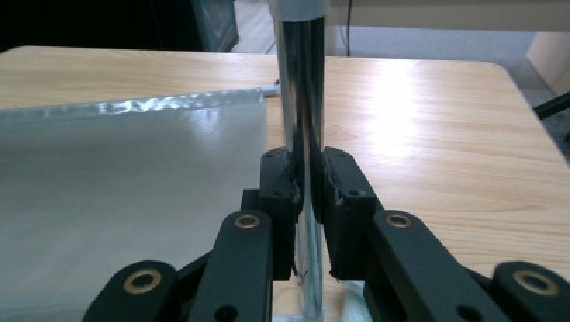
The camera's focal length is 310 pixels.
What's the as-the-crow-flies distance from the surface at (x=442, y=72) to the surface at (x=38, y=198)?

44.7 cm

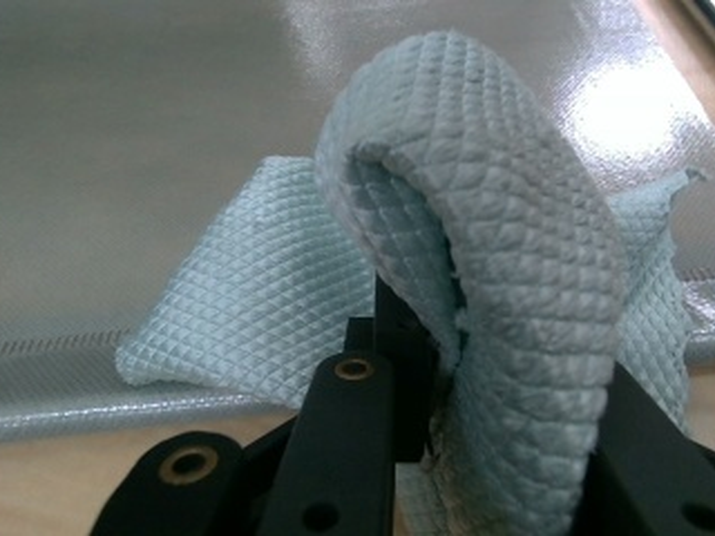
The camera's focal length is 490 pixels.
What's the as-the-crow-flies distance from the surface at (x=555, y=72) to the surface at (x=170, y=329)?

15.8 cm

